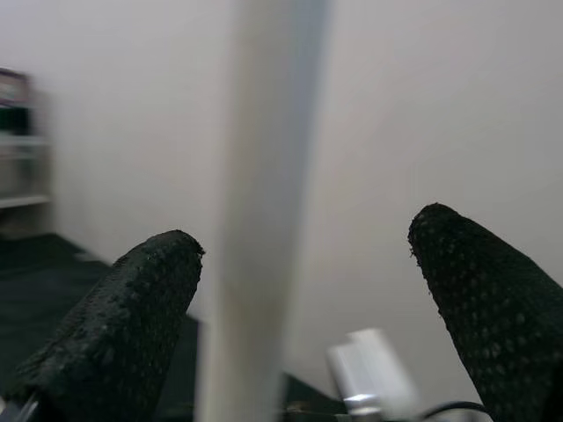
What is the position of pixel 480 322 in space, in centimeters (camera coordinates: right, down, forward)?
(3.8, 2.3, 6.9)

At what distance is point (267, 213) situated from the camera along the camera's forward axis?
8.2 centimetres

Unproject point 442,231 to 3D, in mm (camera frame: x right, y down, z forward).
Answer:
(37, 6, 86)

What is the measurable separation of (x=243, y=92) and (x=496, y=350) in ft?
0.24

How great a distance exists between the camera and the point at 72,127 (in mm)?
791

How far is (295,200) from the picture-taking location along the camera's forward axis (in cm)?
8.6

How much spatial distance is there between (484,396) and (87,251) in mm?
926

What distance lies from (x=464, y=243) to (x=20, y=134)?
40.30 inches

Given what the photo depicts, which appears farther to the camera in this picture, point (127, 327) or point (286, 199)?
point (286, 199)

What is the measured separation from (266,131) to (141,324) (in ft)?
0.16

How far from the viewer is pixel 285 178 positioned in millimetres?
82

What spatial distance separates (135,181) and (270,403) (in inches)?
28.74

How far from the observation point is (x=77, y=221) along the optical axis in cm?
83.1

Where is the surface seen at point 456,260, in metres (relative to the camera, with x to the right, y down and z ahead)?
(0.037, 0.012, 0.078)

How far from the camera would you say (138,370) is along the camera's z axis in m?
0.06

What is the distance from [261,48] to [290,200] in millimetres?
35

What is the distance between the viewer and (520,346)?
60 mm

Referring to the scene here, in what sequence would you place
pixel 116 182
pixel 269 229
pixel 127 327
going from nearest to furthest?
pixel 127 327, pixel 269 229, pixel 116 182

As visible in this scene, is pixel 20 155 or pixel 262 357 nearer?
pixel 262 357

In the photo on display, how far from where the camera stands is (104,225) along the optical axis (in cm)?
79.4

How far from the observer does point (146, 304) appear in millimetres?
69

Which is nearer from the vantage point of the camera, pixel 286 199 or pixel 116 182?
pixel 286 199

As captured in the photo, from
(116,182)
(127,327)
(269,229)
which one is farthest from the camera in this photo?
(116,182)
